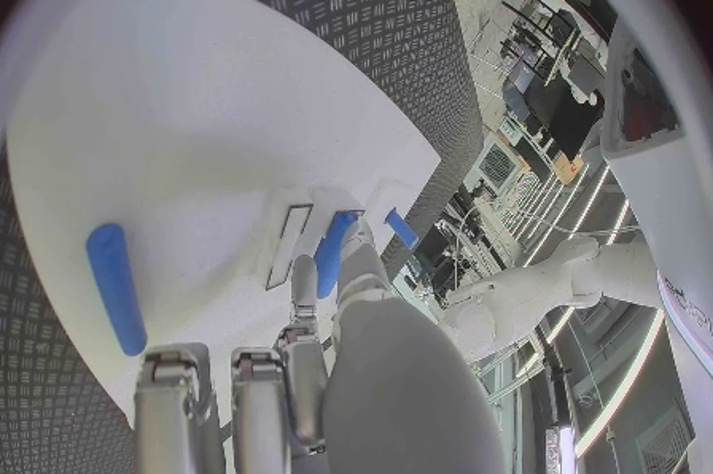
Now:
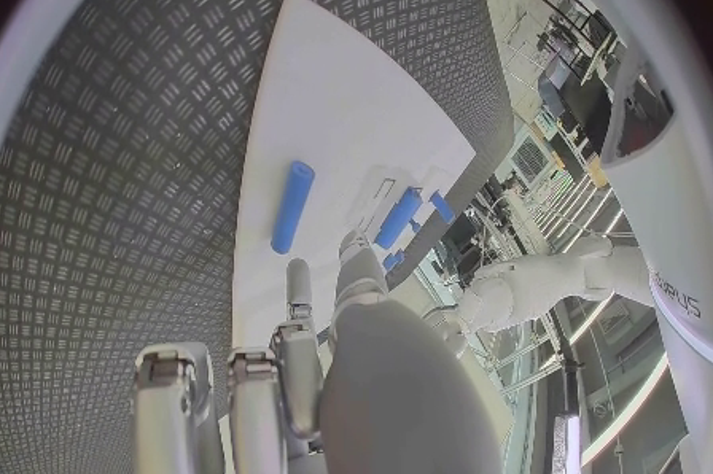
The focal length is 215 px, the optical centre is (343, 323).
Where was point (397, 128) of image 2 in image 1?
[303, 125]
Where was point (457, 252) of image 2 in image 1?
[430, 265]
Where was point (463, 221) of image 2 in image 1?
[435, 234]
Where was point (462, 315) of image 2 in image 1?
hidden
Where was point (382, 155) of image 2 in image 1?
[287, 172]
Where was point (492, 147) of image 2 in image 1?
[460, 151]
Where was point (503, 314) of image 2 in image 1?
[486, 340]
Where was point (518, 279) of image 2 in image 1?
[498, 298]
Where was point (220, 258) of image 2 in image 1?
[78, 365]
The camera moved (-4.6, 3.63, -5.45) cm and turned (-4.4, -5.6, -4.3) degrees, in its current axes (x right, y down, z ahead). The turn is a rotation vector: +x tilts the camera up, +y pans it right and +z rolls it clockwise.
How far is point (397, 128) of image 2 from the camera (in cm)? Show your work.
In image 1: (303, 125)
Lens distortion: too large to triangulate
Depth ≈ 13.5 cm
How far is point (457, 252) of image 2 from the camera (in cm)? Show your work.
In image 1: (430, 265)
Lens distortion: too large to triangulate
Depth ≈ 159.9 cm
